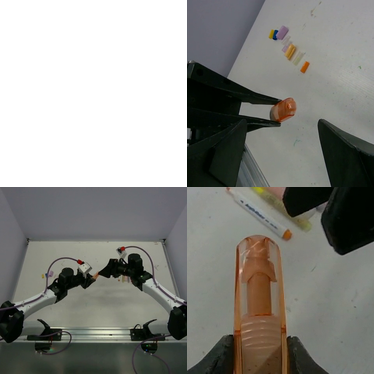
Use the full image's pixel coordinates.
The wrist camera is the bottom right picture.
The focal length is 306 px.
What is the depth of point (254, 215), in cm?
39.3
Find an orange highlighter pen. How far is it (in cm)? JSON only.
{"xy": [259, 358], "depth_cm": 13.5}
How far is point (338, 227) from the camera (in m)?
0.09
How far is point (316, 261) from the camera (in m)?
0.37
